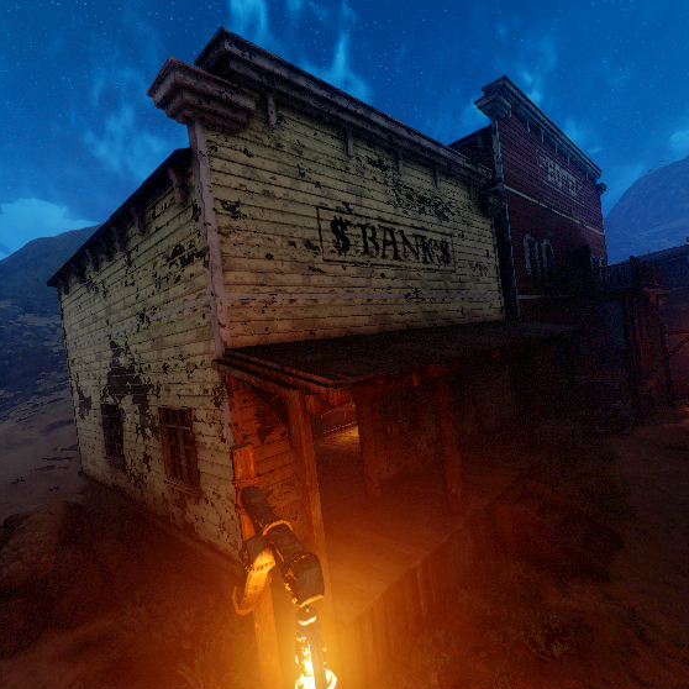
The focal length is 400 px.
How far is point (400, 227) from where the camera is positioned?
9.21 m

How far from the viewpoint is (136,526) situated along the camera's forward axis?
9.81 metres

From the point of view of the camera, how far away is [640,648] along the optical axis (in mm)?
4732

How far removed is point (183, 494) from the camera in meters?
7.29

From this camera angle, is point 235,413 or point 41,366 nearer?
point 235,413

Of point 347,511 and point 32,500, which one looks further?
point 32,500

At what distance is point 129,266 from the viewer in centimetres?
821

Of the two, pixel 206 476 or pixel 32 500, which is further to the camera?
pixel 32 500

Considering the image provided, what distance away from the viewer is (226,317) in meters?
5.87

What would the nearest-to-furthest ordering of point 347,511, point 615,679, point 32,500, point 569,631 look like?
point 615,679
point 569,631
point 347,511
point 32,500

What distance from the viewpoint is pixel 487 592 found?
6.01 meters

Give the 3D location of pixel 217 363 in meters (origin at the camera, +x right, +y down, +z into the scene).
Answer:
(-1.77, 0.27, 5.60)

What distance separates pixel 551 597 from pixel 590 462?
632cm

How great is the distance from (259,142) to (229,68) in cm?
107

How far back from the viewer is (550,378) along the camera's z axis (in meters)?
15.9

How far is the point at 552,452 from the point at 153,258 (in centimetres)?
998

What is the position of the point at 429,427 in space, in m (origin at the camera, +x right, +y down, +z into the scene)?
(2.02, 1.98, 9.33)

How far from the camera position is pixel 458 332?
8.82m

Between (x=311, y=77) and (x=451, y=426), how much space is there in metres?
6.57

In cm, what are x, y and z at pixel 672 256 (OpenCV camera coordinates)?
(2201, -593, 2602)

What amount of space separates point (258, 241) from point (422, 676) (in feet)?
20.3

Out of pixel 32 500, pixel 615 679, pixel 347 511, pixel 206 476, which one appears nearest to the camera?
pixel 615 679

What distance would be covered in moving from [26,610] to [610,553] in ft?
32.2
